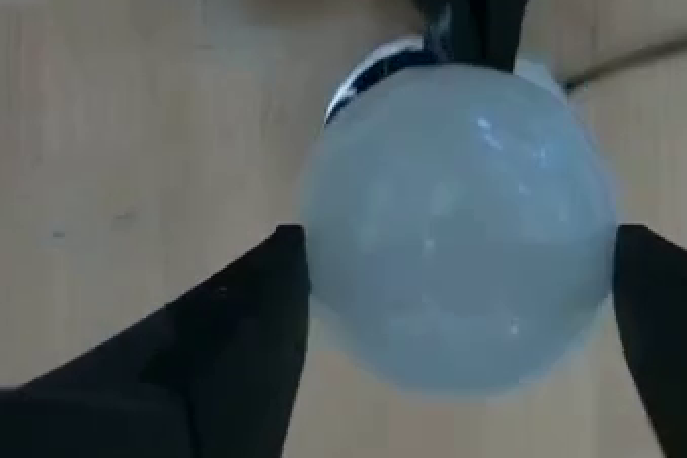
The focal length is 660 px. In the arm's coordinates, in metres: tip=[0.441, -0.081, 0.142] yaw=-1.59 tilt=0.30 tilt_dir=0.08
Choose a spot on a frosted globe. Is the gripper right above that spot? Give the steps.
Frosted globe: pixel (450, 250)
Where the gripper would land: (457, 248)
Gap right in the picture ≈ -0.002 m
Gap up in the picture ≈ 0.002 m
Picture right, in the arm's axes = (cos(yaw), sin(yaw)) = (cos(-1.59), sin(-1.59)) = (-0.019, -1.000)
Picture up, in the arm's axes = (-sin(yaw), cos(yaw)) = (1.000, -0.019)
Move = gap right × picture right + gap up × picture up = -0.002 × (-0.019, -1.000) + 0.002 × (1.000, -0.019) = (0.002, 0.002) m
Target = tip + move = (0.441, -0.081) + (0.002, 0.002) = (0.443, -0.079) m
Length of the move = √(0.002² + 0.002²) = 0.003 m
Lined up (within 0.02 m)? 0.003 < 0.02, so yes
